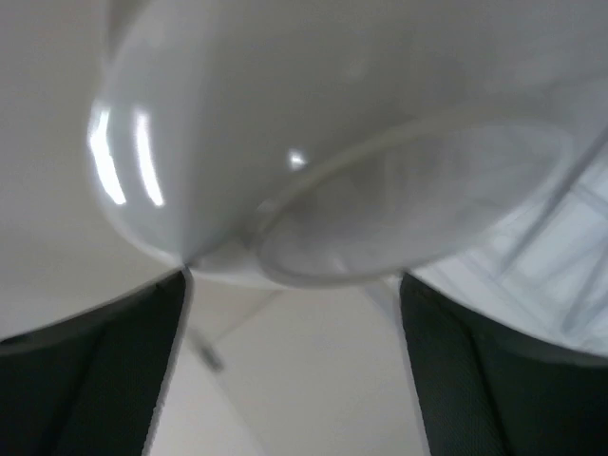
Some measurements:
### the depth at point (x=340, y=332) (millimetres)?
Looks like 1054 millimetres.

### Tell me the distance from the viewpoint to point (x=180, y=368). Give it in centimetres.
Estimated at 103.6 centimetres.

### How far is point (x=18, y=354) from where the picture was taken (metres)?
That's 0.064 metres.

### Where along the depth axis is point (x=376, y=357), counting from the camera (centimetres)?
The depth is 103.1 centimetres.

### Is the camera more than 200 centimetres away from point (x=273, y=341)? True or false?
False

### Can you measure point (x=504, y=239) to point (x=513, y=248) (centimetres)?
~1.0 centimetres

